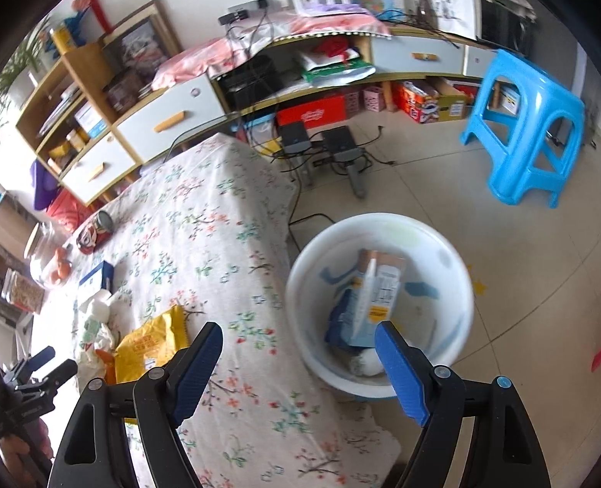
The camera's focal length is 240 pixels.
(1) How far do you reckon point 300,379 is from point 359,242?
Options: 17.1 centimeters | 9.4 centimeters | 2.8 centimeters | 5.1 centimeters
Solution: 17.1 centimeters
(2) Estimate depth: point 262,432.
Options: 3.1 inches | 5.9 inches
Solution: 5.9 inches
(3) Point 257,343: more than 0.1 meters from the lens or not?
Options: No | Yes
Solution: Yes
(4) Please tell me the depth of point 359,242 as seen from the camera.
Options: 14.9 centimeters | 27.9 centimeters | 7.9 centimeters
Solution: 27.9 centimeters
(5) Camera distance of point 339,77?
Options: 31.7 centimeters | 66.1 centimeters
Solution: 66.1 centimeters
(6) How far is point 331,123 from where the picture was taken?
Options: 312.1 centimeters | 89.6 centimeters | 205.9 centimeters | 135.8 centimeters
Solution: 89.6 centimeters
